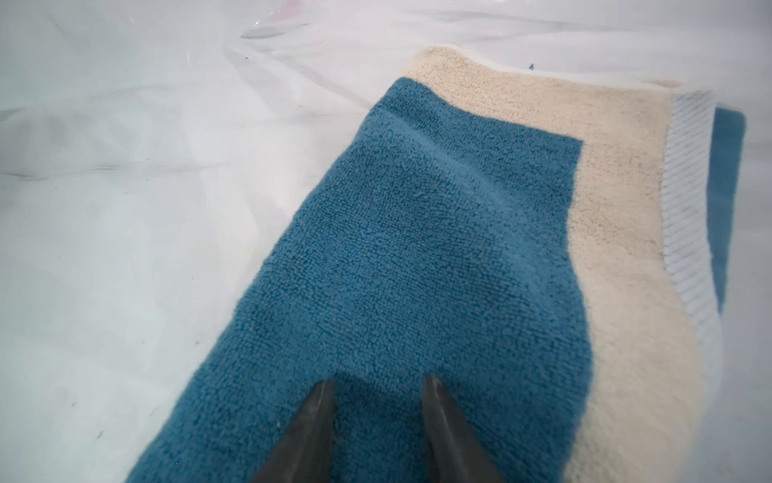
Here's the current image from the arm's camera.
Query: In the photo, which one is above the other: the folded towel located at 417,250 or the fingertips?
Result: The folded towel located at 417,250
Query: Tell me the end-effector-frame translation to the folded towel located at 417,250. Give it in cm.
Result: Right 1.6 cm, up 3.2 cm and forward 4.2 cm
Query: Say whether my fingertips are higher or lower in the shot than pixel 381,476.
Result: Higher
